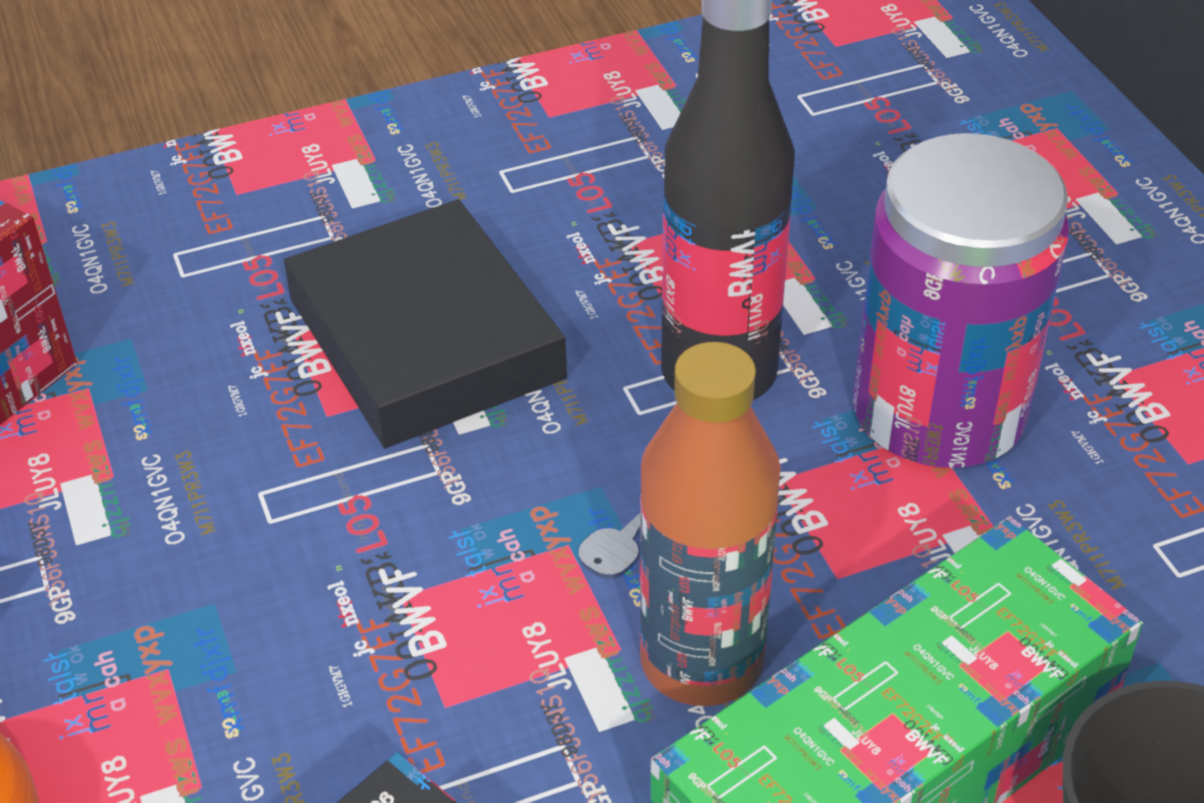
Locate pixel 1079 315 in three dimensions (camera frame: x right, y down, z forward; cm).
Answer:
(25.1, -4.5, 97.0)

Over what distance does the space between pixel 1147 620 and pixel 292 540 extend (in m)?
0.39

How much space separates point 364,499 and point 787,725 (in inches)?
10.48

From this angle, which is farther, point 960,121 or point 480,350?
point 960,121

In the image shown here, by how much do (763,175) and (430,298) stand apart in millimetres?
202

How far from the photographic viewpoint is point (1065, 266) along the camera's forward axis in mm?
997

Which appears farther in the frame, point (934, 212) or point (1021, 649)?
point (934, 212)

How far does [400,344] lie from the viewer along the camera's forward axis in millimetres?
916

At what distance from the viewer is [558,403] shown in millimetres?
929

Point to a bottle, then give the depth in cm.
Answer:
(707,533), 71.7 cm

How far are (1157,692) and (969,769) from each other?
0.08m

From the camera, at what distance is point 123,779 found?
0.78 metres

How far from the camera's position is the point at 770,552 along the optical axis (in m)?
0.75

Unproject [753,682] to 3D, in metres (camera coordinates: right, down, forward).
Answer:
(0.066, 0.123, 0.805)

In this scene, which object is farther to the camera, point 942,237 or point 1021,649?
point 942,237

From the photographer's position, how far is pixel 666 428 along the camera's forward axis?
71.3 centimetres

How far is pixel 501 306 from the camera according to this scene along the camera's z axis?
3.068 ft

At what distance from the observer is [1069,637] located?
739 millimetres
